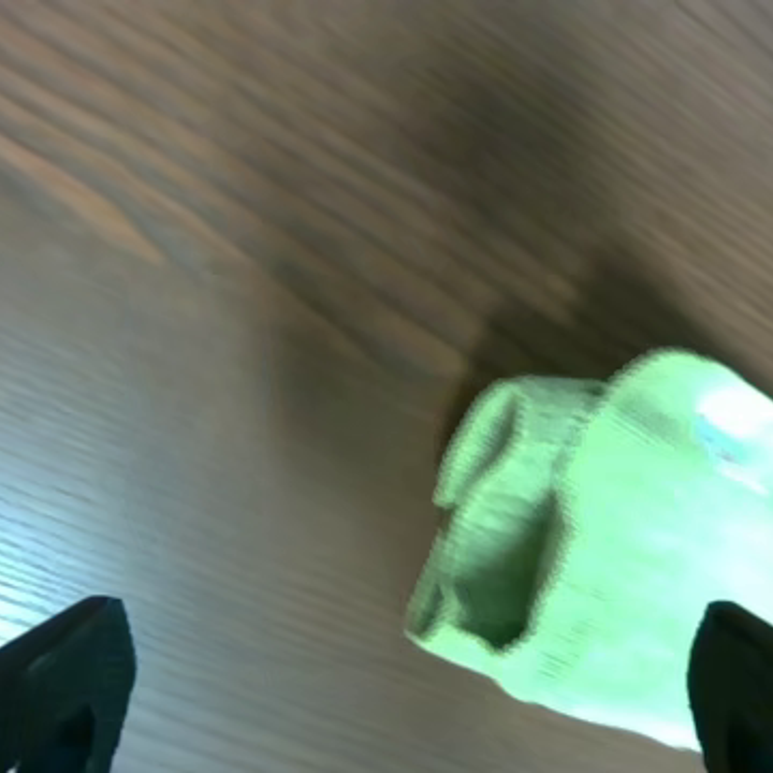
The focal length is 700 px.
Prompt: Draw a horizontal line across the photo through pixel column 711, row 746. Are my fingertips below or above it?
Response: above

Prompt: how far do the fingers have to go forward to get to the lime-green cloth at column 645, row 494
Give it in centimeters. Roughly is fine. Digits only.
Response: 12

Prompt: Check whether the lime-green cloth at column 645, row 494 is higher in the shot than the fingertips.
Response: yes

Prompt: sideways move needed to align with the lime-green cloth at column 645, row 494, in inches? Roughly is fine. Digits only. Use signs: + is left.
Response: -3

